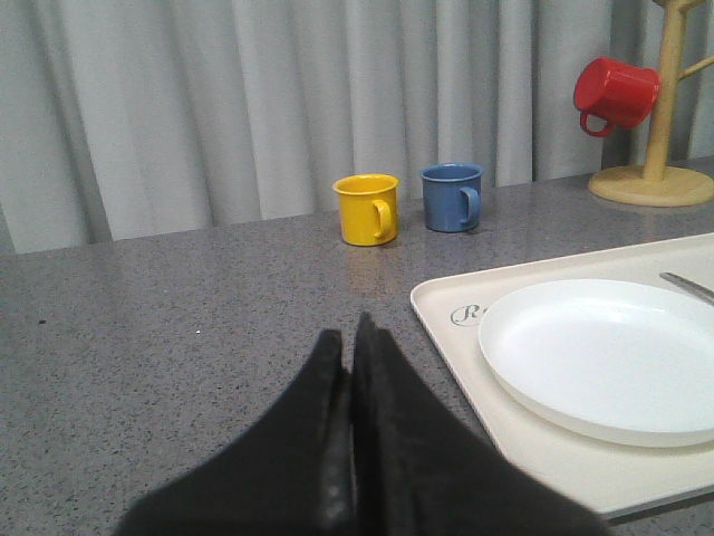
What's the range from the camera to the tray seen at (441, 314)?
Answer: The depth is 47.9 centimeters.
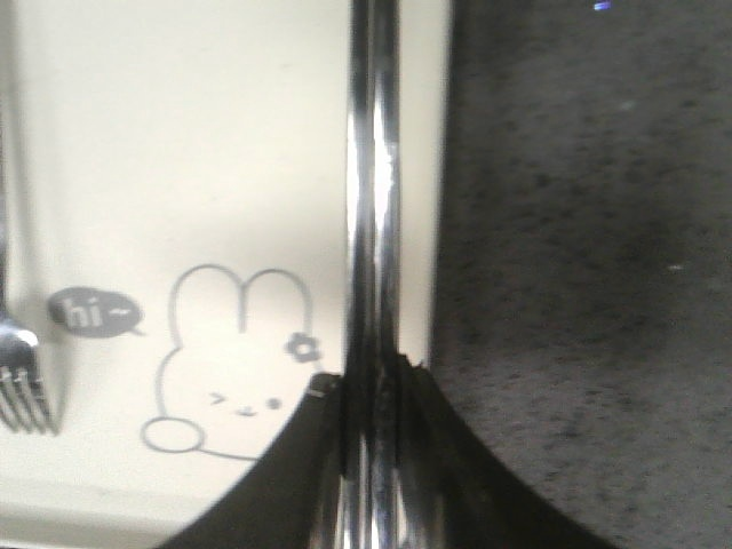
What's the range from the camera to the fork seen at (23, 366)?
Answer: The depth is 18.6 centimeters.
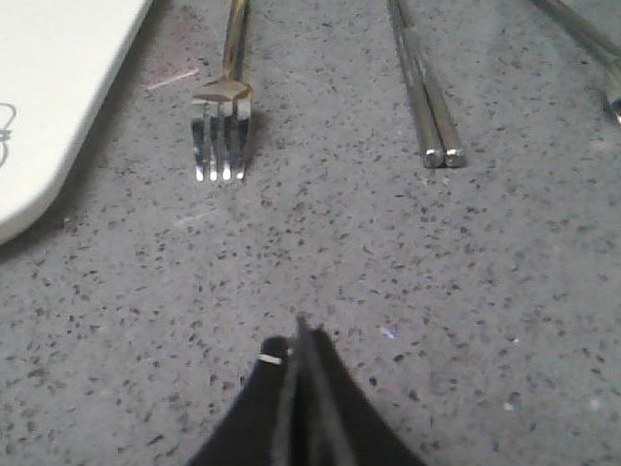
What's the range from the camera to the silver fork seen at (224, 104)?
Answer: The depth is 22.4 centimeters.
